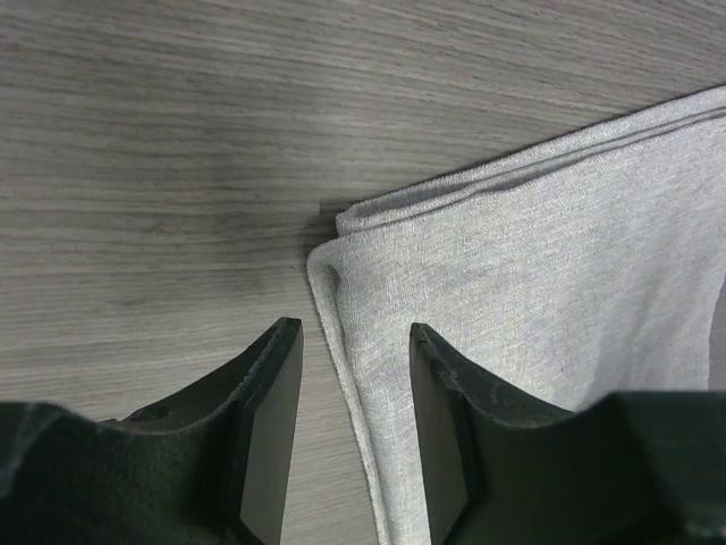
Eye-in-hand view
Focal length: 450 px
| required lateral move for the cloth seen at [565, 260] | Right. |
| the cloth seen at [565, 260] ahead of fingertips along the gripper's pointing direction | 6.4 cm. |
